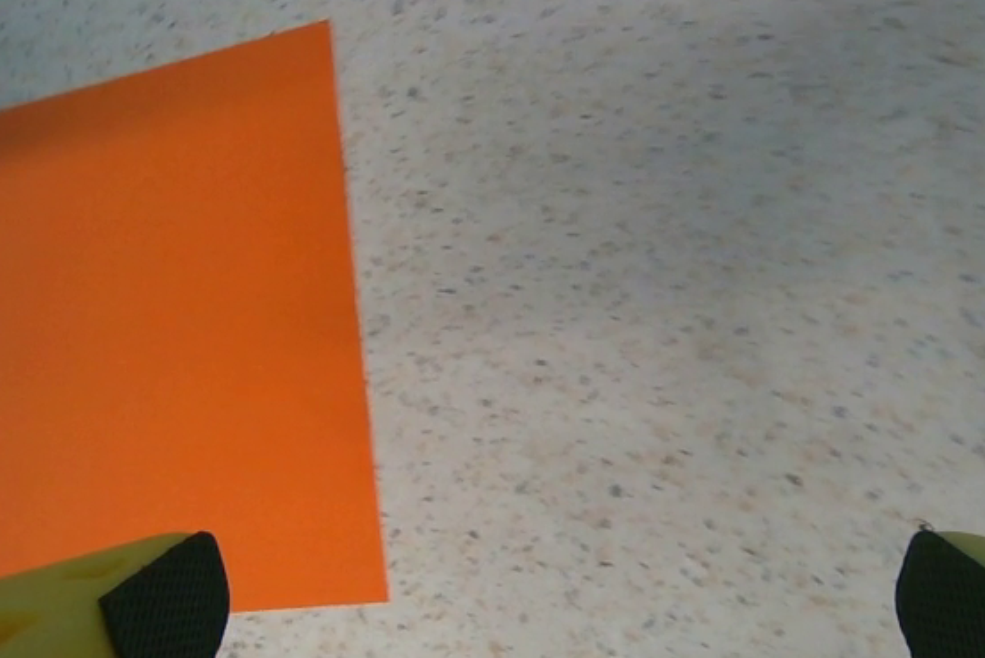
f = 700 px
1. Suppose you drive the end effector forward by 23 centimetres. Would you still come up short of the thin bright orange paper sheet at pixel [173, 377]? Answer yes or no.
No.
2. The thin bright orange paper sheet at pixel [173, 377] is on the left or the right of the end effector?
Left.
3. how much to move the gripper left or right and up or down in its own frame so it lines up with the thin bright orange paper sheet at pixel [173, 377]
Left: 13.4 centimetres and down: 5.7 centimetres.
